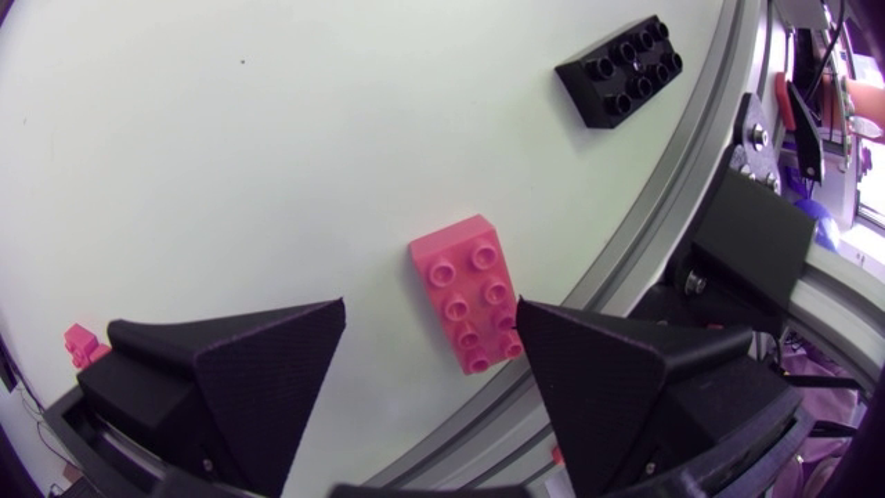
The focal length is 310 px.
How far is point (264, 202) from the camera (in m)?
0.115
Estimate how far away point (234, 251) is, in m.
0.118
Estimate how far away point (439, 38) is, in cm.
10.5
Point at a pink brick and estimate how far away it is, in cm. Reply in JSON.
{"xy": [459, 262], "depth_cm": 11.1}
